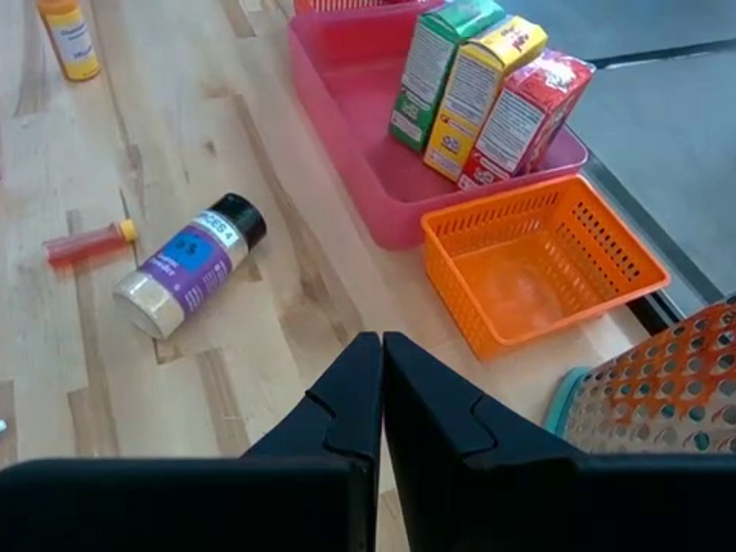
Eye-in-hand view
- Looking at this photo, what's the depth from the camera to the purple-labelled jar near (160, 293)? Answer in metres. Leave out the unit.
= 0.317
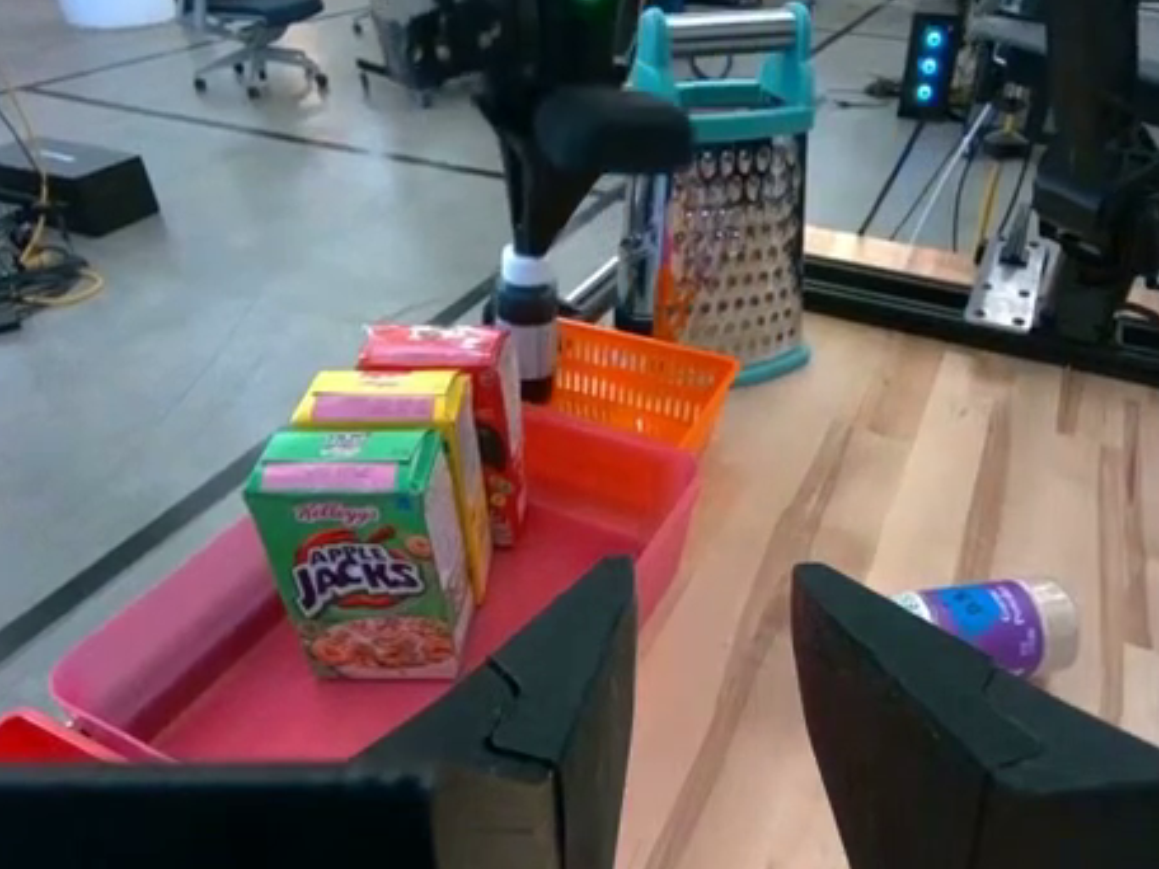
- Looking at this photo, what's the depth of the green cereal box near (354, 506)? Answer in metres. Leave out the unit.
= 0.330
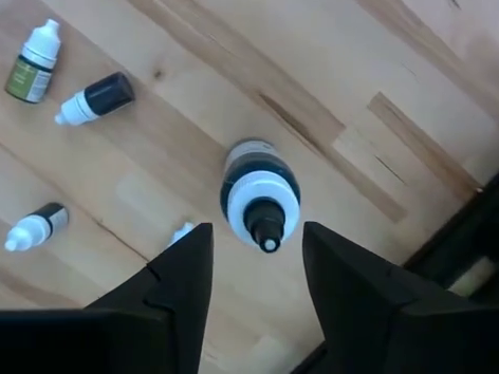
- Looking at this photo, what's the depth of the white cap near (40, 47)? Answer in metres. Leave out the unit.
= 0.190
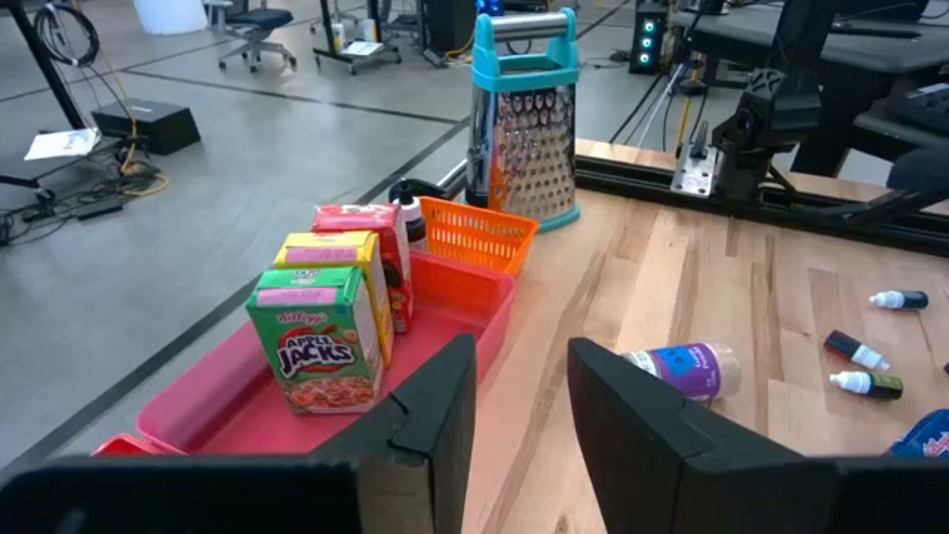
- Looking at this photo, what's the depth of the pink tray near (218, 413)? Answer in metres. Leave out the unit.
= 0.383
